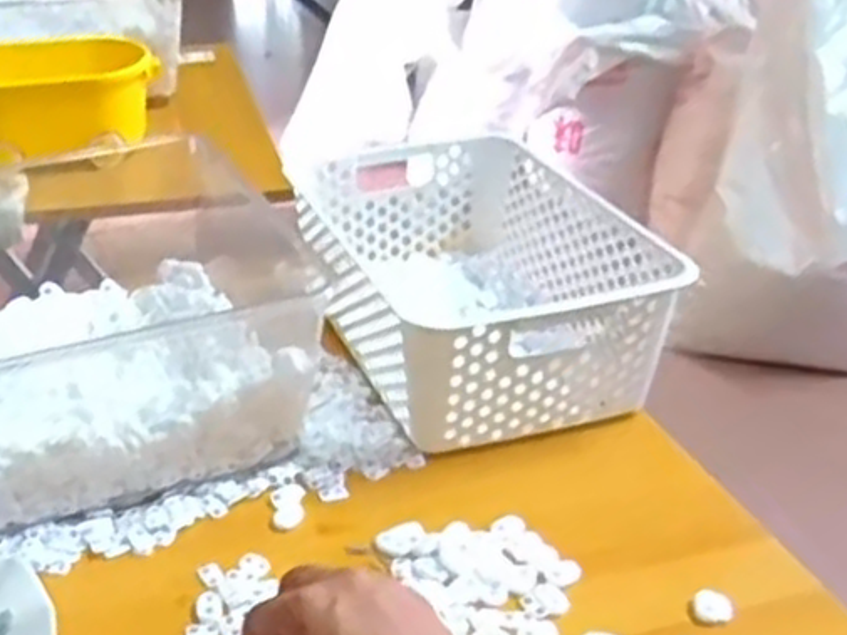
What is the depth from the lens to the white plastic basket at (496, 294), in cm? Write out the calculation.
Opposite edges: (320, 271), (698, 271)
True size parallel to the image plane ≈ 29.1 cm
Size in pixels = 698 − 320 = 378 px
Focal length ≈ 1090 px
Depth = focal length × true size / size in pixels = 1090 × 29.1 / 378 = 83.9 cm
